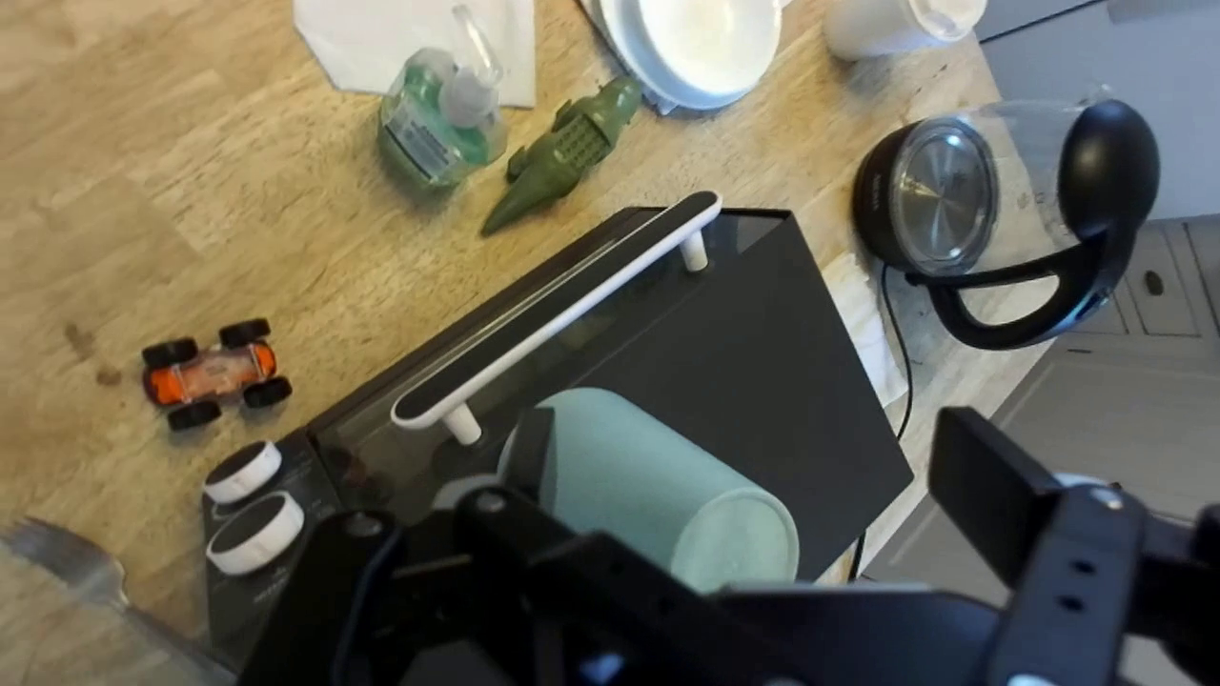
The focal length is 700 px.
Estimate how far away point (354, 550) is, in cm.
10.2
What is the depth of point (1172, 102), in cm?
140.8
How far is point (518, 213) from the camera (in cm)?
51.3
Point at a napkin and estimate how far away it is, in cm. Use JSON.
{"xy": [362, 34], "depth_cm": 47.7}
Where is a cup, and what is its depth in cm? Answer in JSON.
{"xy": [874, 27], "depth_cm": 61.3}
